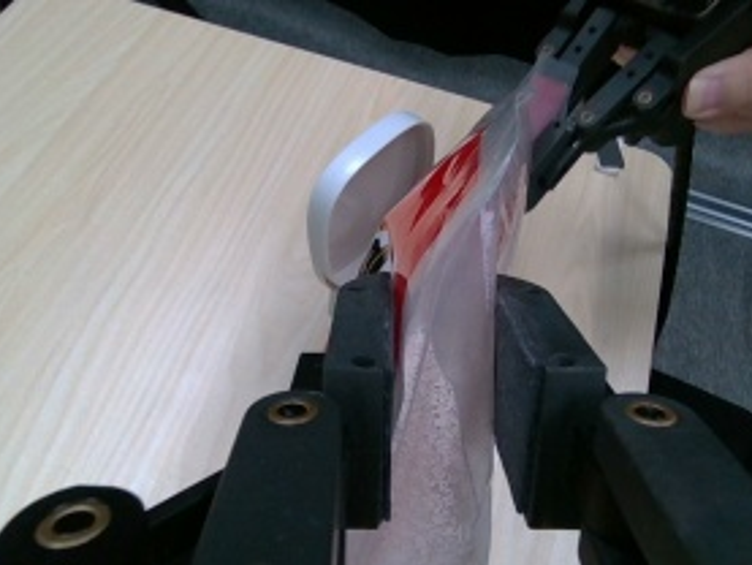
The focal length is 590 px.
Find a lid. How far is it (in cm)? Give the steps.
Pixel: (384, 161)
Opposite edges: (313, 263), (413, 115)
Span in the image = sqrt((413 - 313)**2 + (263 - 115)**2) = 179 px
Physical span ~ 7.6 cm
Depth = focal length * physical span / span in the image = 590 * 7.6 / 179 = 25.1 cm
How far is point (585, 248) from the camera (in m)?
0.45
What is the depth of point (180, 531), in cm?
6.9
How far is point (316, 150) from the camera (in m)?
0.47
